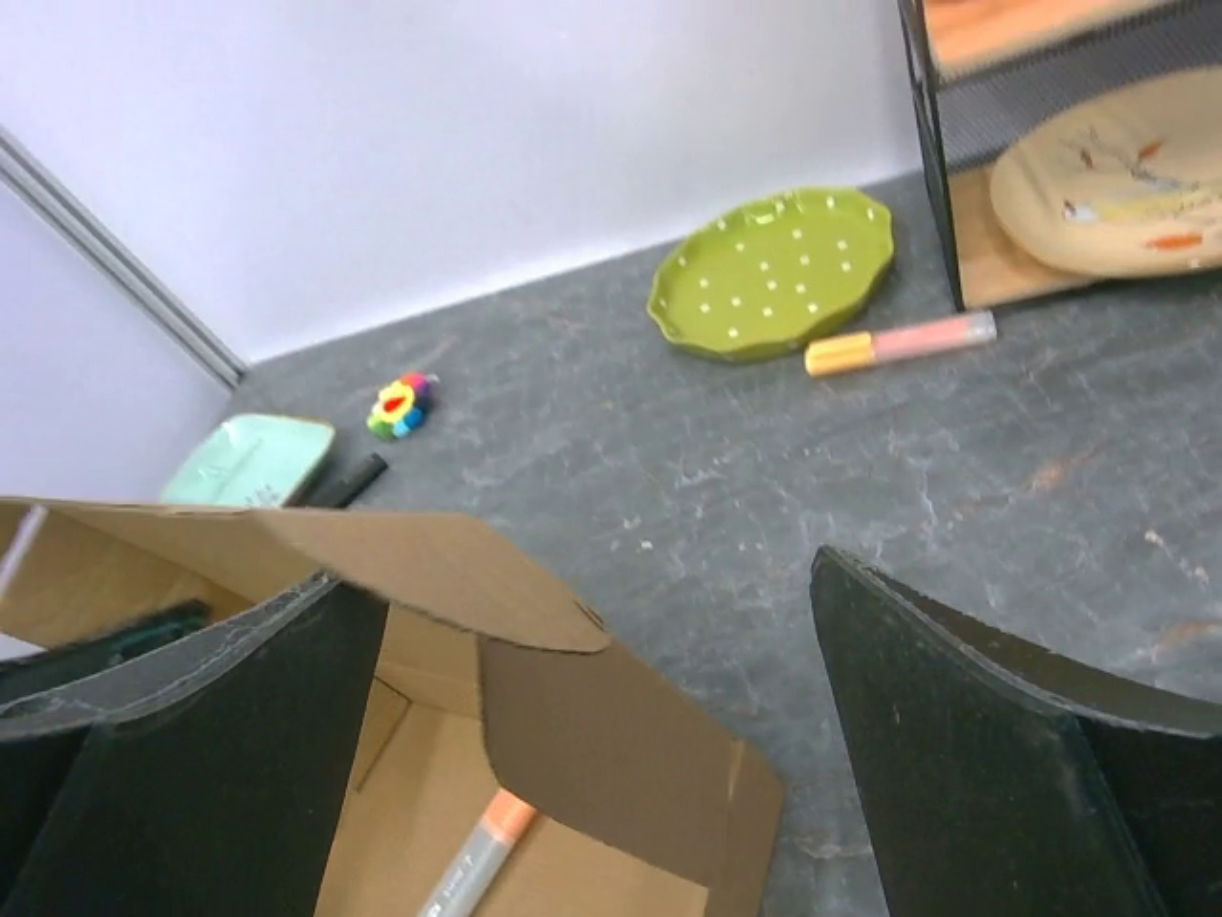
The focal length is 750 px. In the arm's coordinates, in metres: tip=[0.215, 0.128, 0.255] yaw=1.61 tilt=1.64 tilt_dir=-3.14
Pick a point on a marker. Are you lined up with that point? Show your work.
Marker: pixel (480, 862)
Going straight down, the gripper lands at: (853, 890)
Error right in the image ≈ -0.173 m
Error up in the image ≈ 0.029 m
Image right, in the arm's axes = (cos(yaw), sin(yaw)) = (cos(1.61), sin(1.61)) = (-0.039, 0.999)
Image up, in the arm's axes = (-sin(yaw), cos(yaw)) = (-0.999, -0.039)
Move = error right × image right + error up × image up = -0.173 × (-0.039, 0.999) + 0.029 × (-0.999, -0.039) = (-0.022, -0.174) m
Goal = tip + move = (0.215, 0.128) + (-0.022, -0.174) = (0.193, -0.046) m
Length of the move = √((-0.022)² + (-0.174)²) = 0.175 m
Lined up (within 0.02 m)? 0.175 ≥ 0.02, so no
